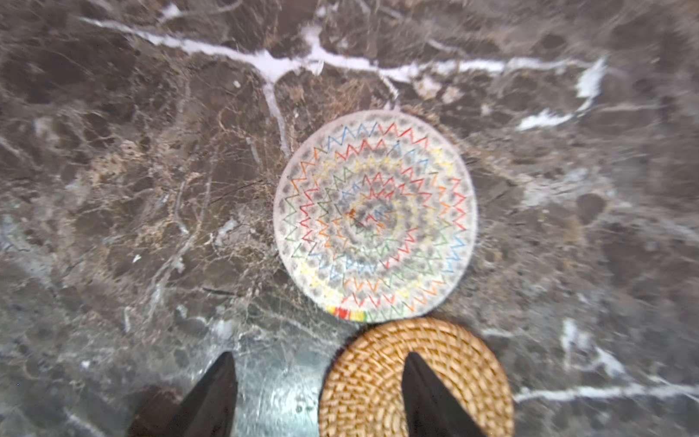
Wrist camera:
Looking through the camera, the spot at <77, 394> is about 14.7 centimetres away.
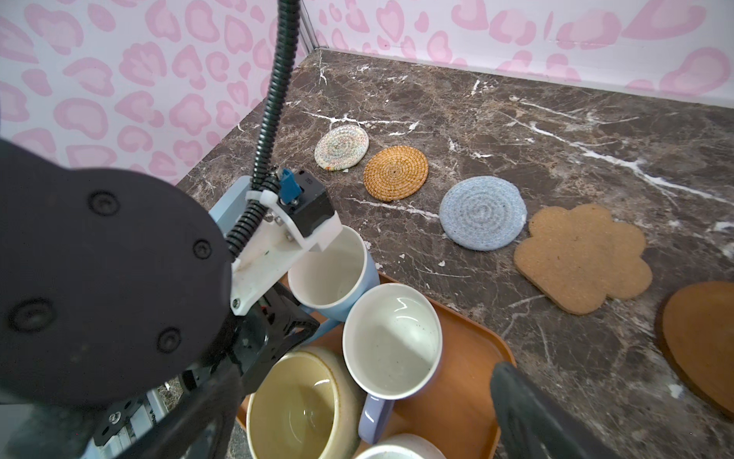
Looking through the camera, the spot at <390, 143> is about 46.3 centimetres away.
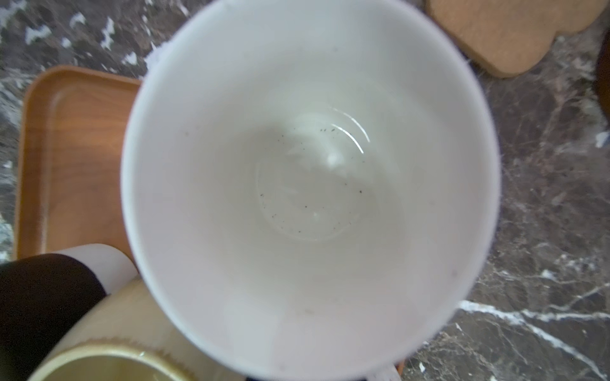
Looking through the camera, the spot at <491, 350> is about 17.4 centimetres away.
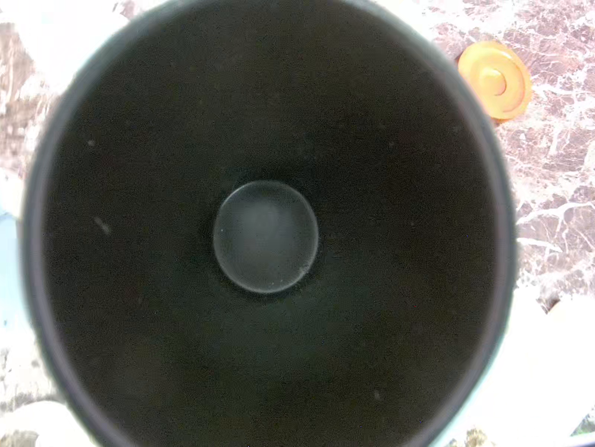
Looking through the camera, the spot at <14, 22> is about 25.4 centimetres away.
